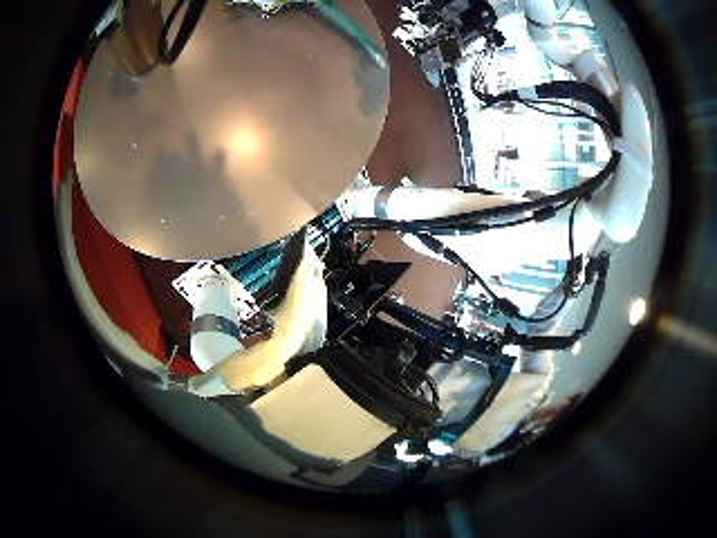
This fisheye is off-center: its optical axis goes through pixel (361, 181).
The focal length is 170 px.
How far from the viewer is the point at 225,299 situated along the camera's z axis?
0.757 feet

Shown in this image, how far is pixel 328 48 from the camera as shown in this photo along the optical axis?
0.342 metres

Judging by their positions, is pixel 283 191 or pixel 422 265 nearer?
pixel 283 191

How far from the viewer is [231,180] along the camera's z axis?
244 millimetres

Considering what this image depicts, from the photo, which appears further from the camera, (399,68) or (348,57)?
(399,68)

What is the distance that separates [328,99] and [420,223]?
320 millimetres

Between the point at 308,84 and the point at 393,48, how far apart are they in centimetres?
202.1

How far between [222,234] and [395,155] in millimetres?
1622

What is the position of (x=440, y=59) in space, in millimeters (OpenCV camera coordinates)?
(127, -197, 218)

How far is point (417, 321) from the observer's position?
0.499 m

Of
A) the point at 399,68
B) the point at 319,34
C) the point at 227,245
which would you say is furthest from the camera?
the point at 399,68

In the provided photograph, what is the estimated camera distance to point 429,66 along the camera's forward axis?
256mm

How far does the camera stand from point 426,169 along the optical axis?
6.963ft

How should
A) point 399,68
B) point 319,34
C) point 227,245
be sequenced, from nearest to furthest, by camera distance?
1. point 227,245
2. point 319,34
3. point 399,68

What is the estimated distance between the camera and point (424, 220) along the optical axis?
0.924 feet

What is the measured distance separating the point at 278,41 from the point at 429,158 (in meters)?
2.175

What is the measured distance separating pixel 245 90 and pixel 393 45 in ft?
7.067

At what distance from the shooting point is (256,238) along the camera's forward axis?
27.2cm

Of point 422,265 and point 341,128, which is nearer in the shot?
point 341,128

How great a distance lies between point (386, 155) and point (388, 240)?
0.868 meters

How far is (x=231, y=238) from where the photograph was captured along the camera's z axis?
0.797 ft

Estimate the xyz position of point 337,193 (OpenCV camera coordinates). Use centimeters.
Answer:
(-5.5, 2.6, 38.0)

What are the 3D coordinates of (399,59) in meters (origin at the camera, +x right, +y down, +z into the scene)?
(0.470, -1.501, 1.758)
